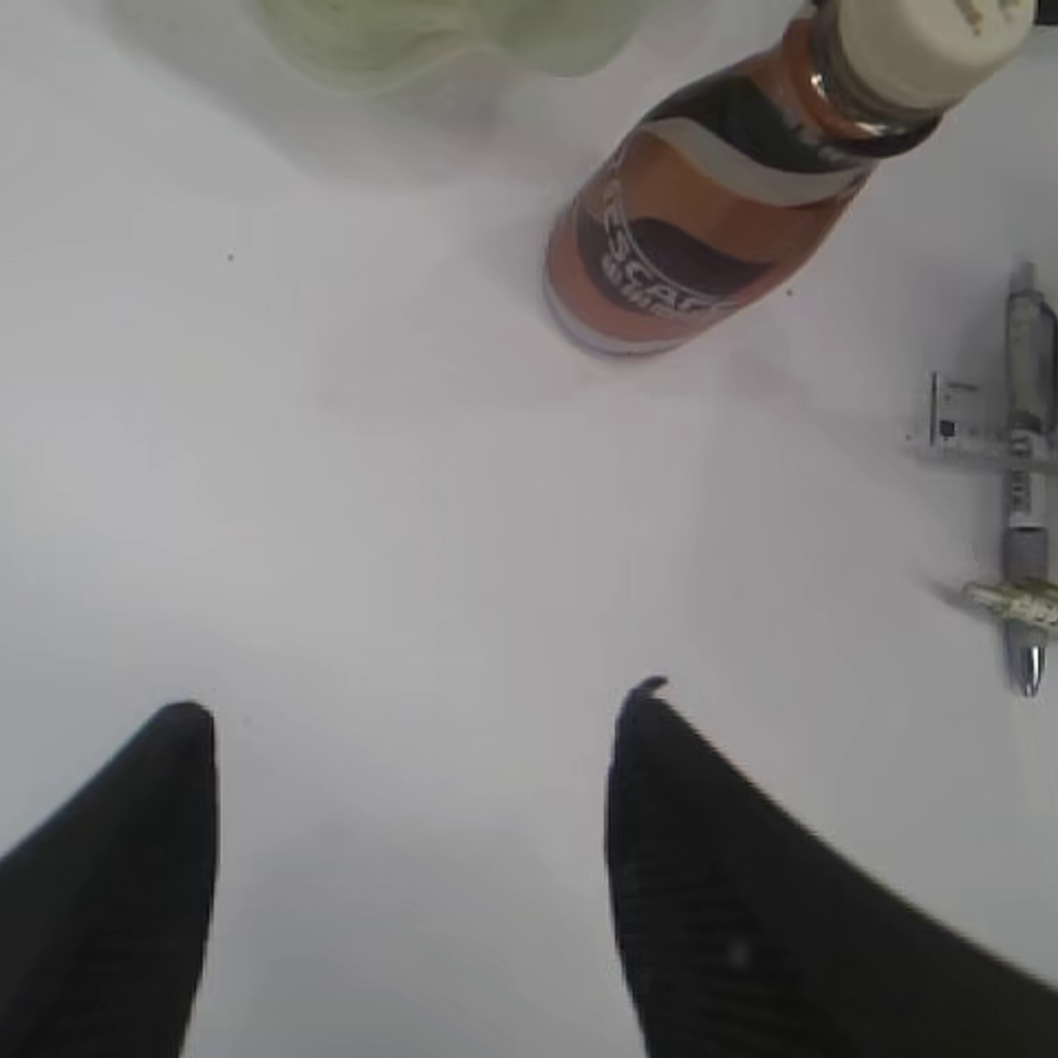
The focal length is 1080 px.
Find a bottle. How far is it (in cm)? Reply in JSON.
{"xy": [726, 210], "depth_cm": 25.7}
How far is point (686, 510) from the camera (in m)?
0.347
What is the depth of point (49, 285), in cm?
32.0
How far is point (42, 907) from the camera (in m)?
0.079
